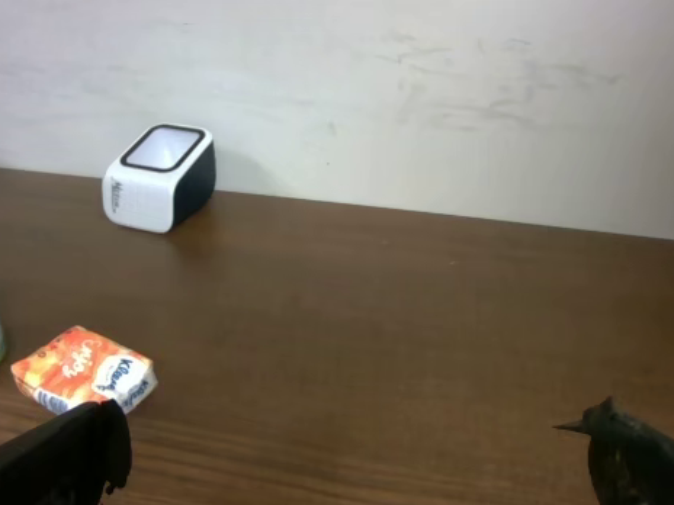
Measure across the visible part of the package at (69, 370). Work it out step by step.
Actual size: about 8.8 cm
Endpoints: (12, 370), (153, 370)
Size in pixels = 153 - 12 = 141 px
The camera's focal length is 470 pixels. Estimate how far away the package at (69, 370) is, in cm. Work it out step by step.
Distance from the camera = focal length * actual size / size in pixels = 470 * 8.8 / 141 = 29.3 cm
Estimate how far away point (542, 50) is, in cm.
51.4
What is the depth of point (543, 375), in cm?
36.6
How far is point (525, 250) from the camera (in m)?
0.549
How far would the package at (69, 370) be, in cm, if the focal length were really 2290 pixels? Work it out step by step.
Distance from the camera = focal length * actual size / size in pixels = 2290 * 8.8 / 141 = 142.9 cm
